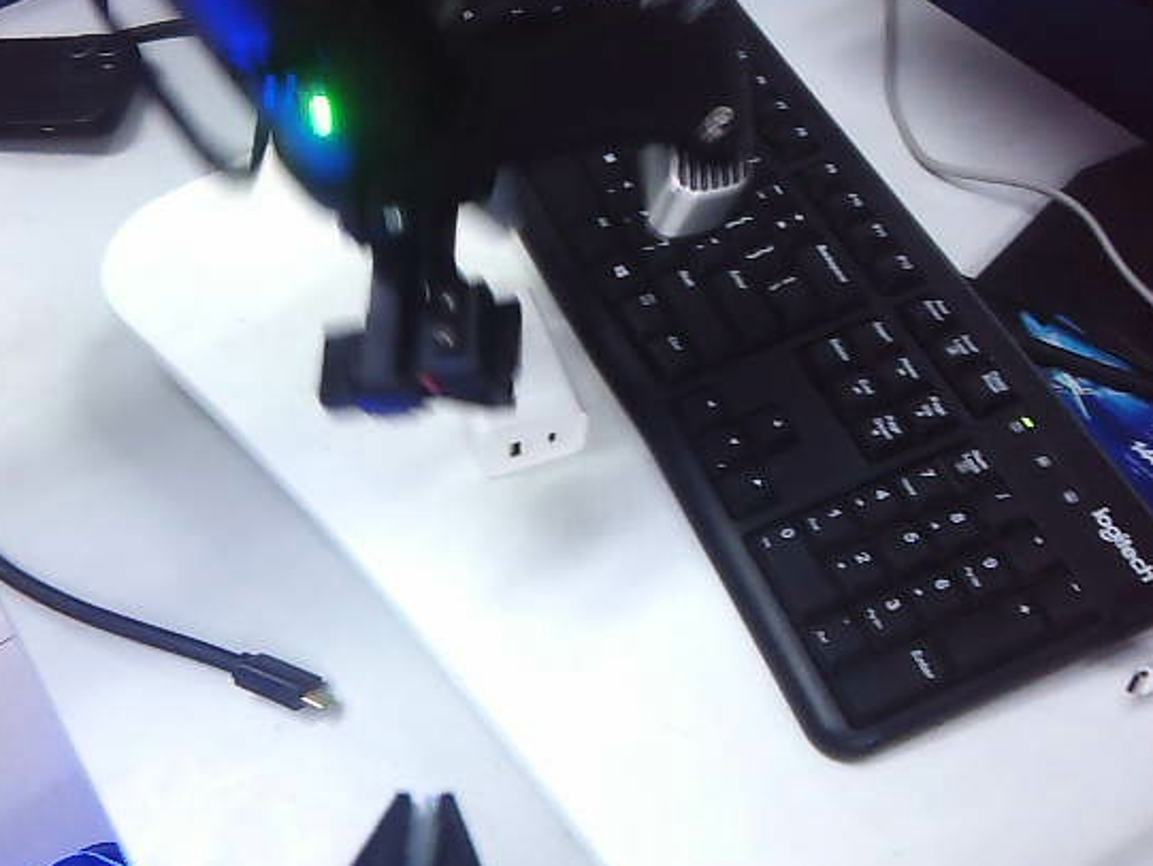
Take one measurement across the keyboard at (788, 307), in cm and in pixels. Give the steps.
True size ≈ 15.0 cm
Edges: (624, 404), (921, 229)
Apparent size = √((921 - 624)² + (404 - 229)²) = 345 px
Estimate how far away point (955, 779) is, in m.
0.34
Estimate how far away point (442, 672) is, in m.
0.38
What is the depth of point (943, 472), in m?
0.36
